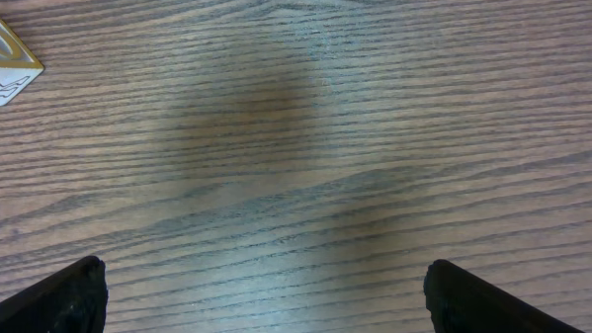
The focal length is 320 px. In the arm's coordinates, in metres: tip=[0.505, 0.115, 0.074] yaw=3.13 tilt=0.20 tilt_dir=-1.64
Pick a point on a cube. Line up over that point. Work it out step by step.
Cube: pixel (0, 66)
Where the gripper would land: (271, 191)
Offset right in the picture ≈ -0.112 m
Offset up in the picture ≈ 0.062 m
Picture right, in the arm's axes = (cos(yaw), sin(yaw)) = (cos(3.13), sin(3.13)) = (-1.000, 0.012)
Picture up, in the arm's axes = (-sin(yaw), cos(yaw)) = (-0.012, -1.000)
Move = offset right × picture right + offset up × picture up = -0.112 × (-1.000, 0.012) + 0.062 × (-0.012, -1.000) = (0.111, -0.063) m
Goal = tip + move = (0.505, 0.115) + (0.111, -0.063) = (0.616, 0.052) m
Distance to move = √(0.111² + (-0.063)²) = 0.128 m
Already lined up (within 0.02 m)? 0.128 ≥ 0.02, so no
